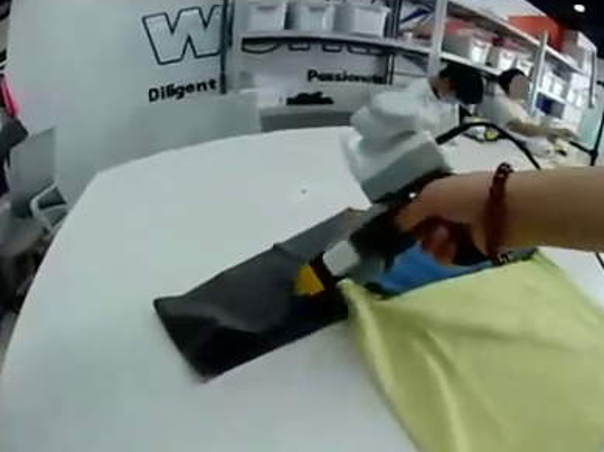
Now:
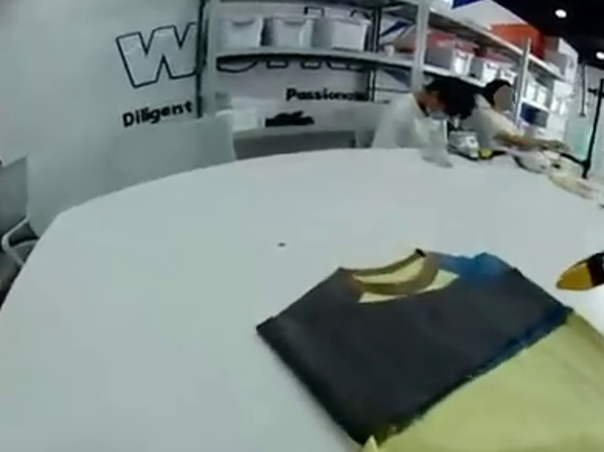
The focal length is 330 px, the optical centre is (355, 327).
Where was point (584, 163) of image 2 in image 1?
[592, 152]
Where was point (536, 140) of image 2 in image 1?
[547, 129]
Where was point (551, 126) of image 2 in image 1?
[567, 117]
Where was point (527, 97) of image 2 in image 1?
[543, 87]
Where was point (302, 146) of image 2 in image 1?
[321, 123]
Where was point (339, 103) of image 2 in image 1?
[358, 85]
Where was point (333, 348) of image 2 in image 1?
hidden
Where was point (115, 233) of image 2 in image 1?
[159, 185]
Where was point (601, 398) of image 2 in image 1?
[553, 311]
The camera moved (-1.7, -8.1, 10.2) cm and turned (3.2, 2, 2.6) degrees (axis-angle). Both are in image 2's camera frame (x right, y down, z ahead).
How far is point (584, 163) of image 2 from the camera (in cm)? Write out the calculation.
Same point in image 1: (592, 152)
Lens distortion: too large to triangulate
Depth by eye ≈ 155.9 cm
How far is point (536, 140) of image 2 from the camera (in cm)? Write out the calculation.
Same point in image 1: (547, 129)
Lens distortion: too large to triangulate
Depth by eye ≈ 166.5 cm
